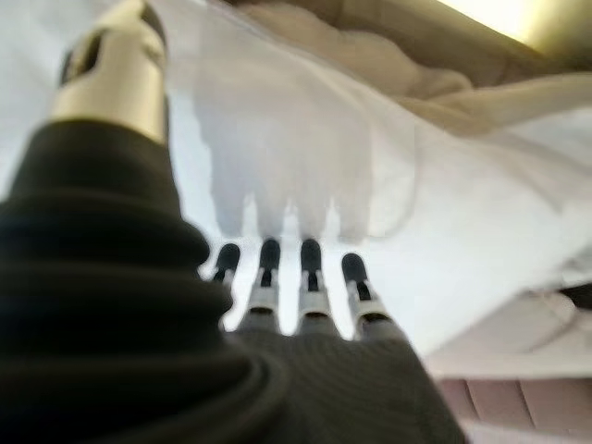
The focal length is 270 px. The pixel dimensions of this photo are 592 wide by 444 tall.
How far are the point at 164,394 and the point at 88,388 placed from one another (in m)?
0.011

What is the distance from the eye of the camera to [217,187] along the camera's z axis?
0.128 metres

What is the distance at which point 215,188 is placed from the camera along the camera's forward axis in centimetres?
12.9

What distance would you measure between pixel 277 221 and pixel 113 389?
0.103 meters

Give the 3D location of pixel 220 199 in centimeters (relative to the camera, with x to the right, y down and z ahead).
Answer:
(-2.4, -1.3, 13.1)

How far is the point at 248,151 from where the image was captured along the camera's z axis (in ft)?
0.392

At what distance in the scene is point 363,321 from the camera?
97mm

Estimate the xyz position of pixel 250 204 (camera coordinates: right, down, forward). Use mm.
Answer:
(-10, -10, 132)

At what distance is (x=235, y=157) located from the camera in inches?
4.77

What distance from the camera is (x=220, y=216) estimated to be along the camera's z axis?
0.136m

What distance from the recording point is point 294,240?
0.473 feet

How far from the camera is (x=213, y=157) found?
0.399 feet

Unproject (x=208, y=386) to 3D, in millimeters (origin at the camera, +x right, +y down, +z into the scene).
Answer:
(-11, 29, 50)

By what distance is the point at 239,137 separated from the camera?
117mm
